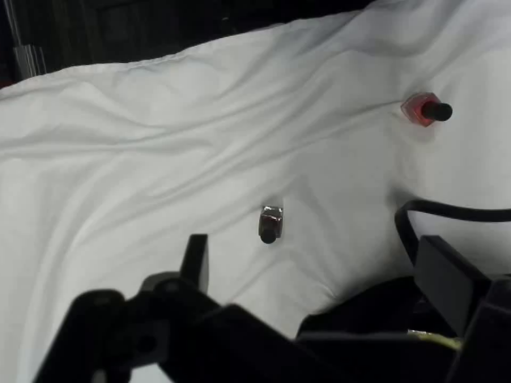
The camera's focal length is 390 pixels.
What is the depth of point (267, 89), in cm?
46.1
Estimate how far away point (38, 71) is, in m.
1.399
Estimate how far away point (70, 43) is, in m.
1.370
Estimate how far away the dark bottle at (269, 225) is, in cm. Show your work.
True size ≈ 4.8 cm
Edges: (268, 244), (272, 205)
Size in the image = √((272 - 268)² + (244 - 205)²) = 39 px
Depth = focal length × true size / size in the image = 390 × 4.8 / 39 = 48.0 cm
